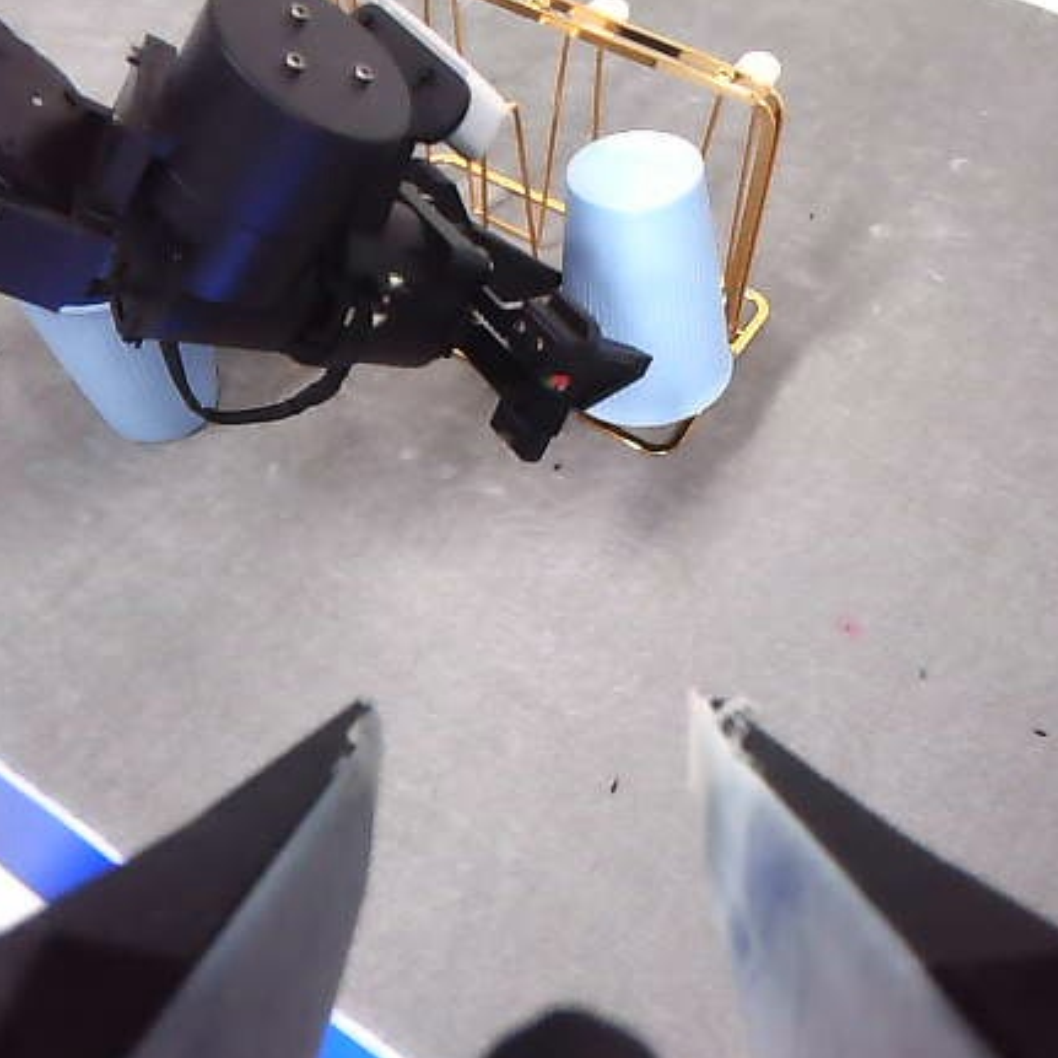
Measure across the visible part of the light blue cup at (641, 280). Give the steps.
Real size ~ 12.8 cm
Edges: (621, 132), (661, 424)
Size in pixels = sqrt((661 - 621)**2 + (424 - 132)**2) = 295 px
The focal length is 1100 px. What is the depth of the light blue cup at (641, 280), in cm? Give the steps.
Depth = focal length * real size / size in pixels = 1100 * 12.8 / 295 = 47.7 cm
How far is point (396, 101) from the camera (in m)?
0.32
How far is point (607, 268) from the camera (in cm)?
44.7
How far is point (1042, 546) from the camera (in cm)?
52.4
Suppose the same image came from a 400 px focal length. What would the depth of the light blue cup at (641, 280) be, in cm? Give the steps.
Depth = focal length * real size / size in pixels = 400 * 12.8 / 295 = 17.4 cm
